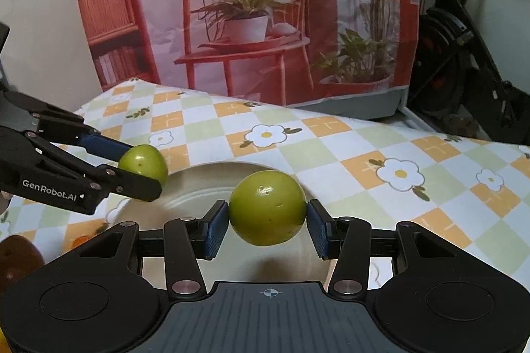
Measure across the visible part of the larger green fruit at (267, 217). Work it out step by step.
Real span ≈ 3.9 cm
Opposite edges: (267, 170), (267, 245)
Apparent span = 245 - 170 = 75 px
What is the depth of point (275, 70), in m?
0.940
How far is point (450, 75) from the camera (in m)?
0.941
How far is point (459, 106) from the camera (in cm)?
99.0
